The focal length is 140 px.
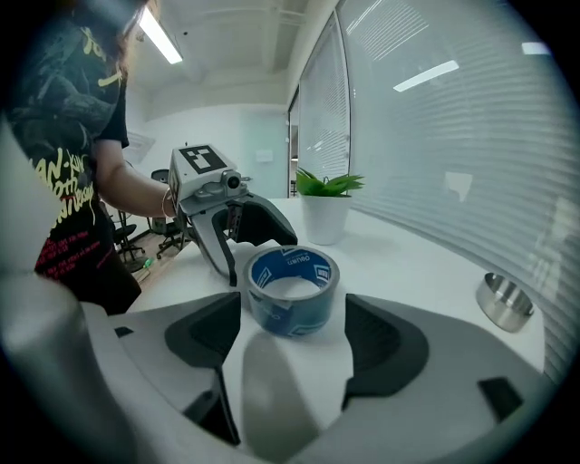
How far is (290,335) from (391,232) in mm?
391

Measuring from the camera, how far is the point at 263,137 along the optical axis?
212.2 centimetres

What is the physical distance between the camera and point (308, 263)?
16.5 cm

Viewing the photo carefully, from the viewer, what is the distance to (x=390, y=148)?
0.39m

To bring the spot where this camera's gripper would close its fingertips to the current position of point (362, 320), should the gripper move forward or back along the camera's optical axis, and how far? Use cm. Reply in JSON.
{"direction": "back", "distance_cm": 4.3}

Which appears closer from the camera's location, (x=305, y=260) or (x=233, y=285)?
(x=233, y=285)

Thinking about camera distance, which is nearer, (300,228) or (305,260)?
(305,260)

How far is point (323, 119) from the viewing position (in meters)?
0.84

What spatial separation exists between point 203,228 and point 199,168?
0.262ft

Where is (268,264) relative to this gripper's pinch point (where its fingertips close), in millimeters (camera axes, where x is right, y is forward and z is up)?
(-20, 52, 11)

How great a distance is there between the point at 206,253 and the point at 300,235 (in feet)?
0.75

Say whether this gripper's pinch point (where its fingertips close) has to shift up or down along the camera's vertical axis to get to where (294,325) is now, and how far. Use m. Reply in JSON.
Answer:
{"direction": "down", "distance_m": 0.024}

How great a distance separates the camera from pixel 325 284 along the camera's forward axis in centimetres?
14.6

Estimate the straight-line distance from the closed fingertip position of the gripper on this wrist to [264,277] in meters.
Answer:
0.06

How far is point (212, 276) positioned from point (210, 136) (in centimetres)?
285.9

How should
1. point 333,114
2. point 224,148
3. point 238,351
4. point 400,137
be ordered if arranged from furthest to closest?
1. point 224,148
2. point 333,114
3. point 400,137
4. point 238,351

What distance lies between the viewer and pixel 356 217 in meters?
0.49

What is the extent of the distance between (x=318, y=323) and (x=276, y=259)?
0.281 feet

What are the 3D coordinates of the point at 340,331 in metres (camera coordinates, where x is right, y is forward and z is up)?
(0.045, 0.105, -0.094)

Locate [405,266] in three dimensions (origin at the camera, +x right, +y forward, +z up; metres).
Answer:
(0.196, 0.190, -0.065)

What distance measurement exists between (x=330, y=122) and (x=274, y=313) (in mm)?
1056

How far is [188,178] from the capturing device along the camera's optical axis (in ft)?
0.42

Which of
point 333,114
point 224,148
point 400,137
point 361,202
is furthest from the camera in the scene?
point 224,148

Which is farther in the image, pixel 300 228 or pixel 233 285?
pixel 300 228

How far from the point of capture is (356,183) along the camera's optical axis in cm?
24.8

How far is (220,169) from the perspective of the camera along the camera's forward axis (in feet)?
0.54

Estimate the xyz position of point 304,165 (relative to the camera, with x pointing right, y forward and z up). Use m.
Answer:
(0.137, 1.392, 0.688)
